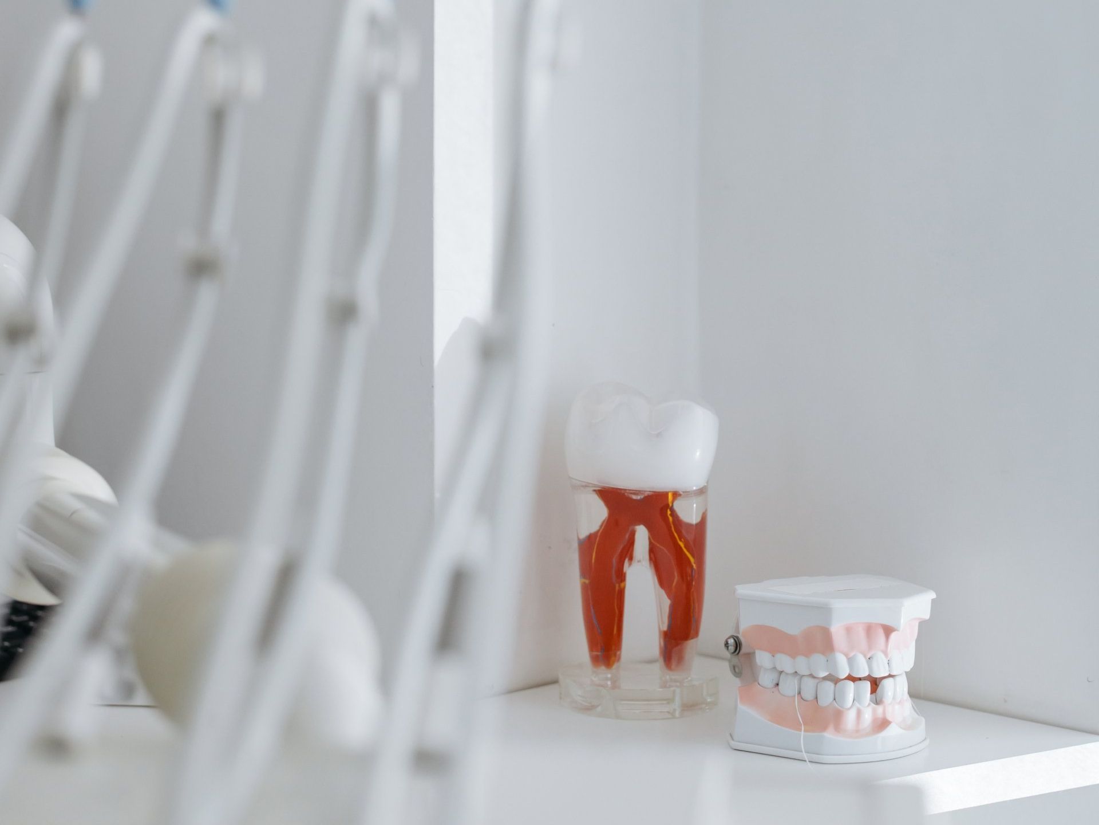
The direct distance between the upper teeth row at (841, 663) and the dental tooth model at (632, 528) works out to 10.0 centimeters.
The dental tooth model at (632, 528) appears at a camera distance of 58.8 centimeters.
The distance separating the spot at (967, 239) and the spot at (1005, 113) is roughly 4.7 centimeters.
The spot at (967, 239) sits 58.9 centimeters from the camera.
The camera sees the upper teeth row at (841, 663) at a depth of 52.2 centimeters.
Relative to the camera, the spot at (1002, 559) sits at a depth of 57.7 centimeters.
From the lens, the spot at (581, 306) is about 64.7 centimeters away.
